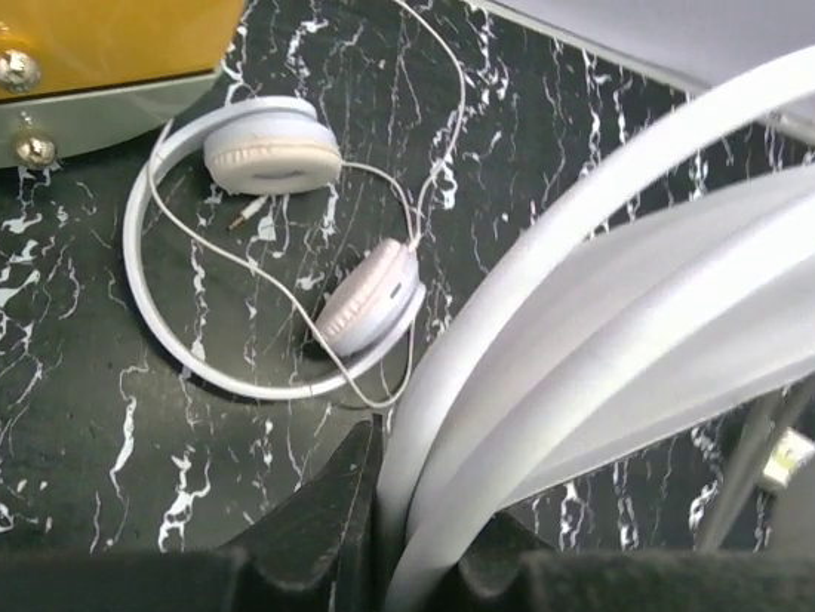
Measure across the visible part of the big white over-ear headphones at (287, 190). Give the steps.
Physical span ≈ 20.4 cm
Endpoints: (148, 162), (418, 218)
Span in the image = sqrt((418 - 148)^2 + (218 - 162)^2) = 276 px
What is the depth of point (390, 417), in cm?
48.4
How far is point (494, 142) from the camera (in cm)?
55.6
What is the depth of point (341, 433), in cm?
47.0
